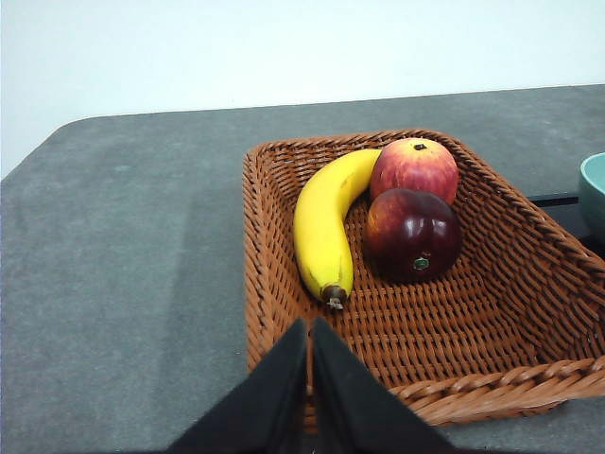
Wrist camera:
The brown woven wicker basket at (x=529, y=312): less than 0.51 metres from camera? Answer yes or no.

yes

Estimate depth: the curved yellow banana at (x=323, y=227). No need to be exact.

0.30 metres

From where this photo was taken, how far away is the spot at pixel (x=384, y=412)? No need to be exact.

0.08 metres

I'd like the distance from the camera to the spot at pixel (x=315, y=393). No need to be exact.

0.12 metres

